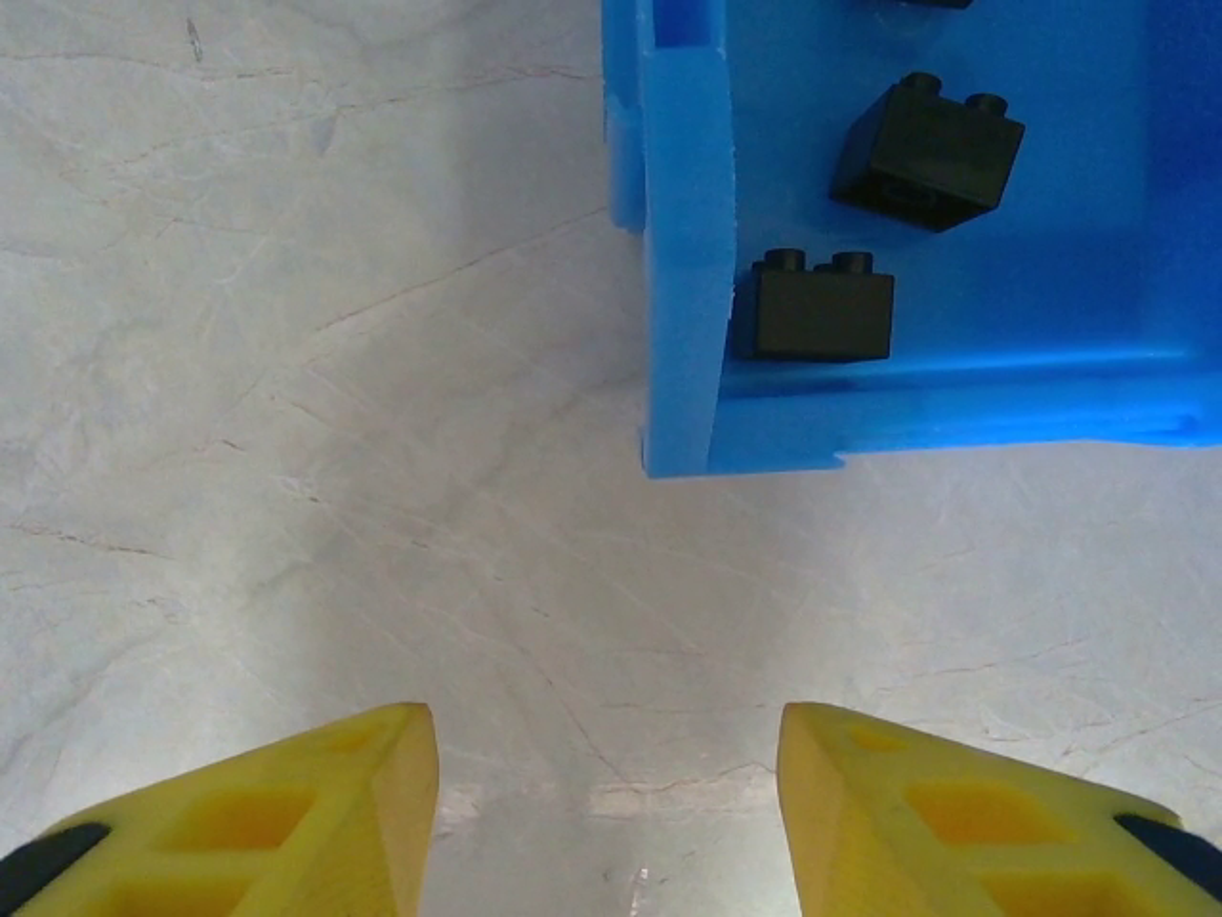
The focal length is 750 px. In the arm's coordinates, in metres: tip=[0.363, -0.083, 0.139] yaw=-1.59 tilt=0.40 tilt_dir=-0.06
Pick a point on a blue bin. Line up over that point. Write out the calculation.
Blue bin: at (688, 249)
Going straight down, the gripper lands at: (596, 562)
Error right in the picture ≈ 0.011 m
Error up in the picture ≈ 0.061 m
Picture right, in the arm's axes = (cos(yaw), sin(yaw)) = (cos(-1.59), sin(-1.59)) = (-0.019, -1.000)
Picture up, in the arm's axes = (-sin(yaw), cos(yaw)) = (1.000, -0.019)
Move = error right × picture right + error up × picture up = 0.011 × (-0.019, -1.000) + 0.061 × (1.000, -0.019) = (0.061, -0.012) m
Target = tip + move = (0.363, -0.083) + (0.061, -0.012) = (0.424, -0.095) m
Length of the move = √(0.061² + (-0.012)²) = 0.062 m
Lined up already (within 0.02 m)? 0.062 ≥ 0.02, so no
